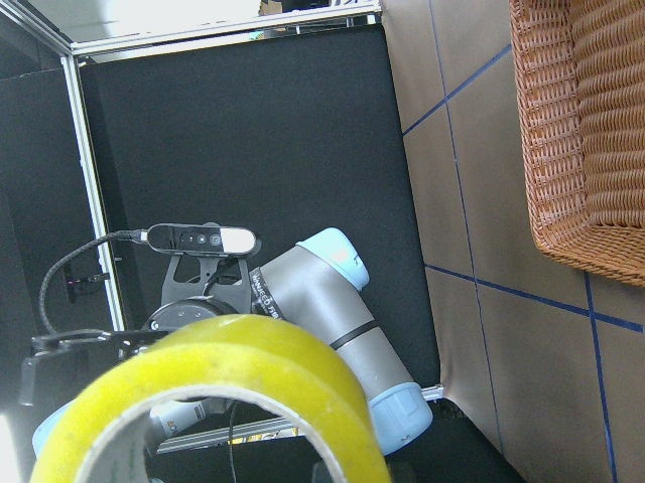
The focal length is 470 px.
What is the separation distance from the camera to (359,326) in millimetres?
461

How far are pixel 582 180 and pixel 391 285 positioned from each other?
902 mm

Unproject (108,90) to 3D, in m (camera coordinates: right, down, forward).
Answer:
(-0.632, -0.441, 1.367)

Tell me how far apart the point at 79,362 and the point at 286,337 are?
257 mm

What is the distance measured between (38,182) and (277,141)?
0.700 meters

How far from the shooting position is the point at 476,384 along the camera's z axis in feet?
3.742

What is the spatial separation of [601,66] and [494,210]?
1.245 ft

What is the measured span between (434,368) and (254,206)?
2.469 ft

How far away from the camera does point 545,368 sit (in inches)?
30.63

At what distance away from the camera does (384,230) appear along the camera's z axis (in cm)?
143.3

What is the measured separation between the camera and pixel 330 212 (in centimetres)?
142.4

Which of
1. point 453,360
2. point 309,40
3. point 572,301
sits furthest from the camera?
point 309,40

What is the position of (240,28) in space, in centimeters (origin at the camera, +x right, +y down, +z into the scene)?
(-24.0, -61.0, 134.3)

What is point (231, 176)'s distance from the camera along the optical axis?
1.405 m

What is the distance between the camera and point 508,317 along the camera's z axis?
2.910 ft

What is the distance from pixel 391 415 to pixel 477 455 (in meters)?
0.779

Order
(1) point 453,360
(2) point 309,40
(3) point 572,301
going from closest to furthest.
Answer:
(3) point 572,301 → (1) point 453,360 → (2) point 309,40

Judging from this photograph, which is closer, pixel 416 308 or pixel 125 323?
pixel 125 323

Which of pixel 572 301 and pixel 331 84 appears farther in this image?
pixel 331 84

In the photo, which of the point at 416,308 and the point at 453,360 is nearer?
the point at 453,360

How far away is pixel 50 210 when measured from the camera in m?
1.351

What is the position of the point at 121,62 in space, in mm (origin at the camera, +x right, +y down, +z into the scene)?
(-592, -520, 1363)

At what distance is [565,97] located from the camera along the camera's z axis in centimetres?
56.1
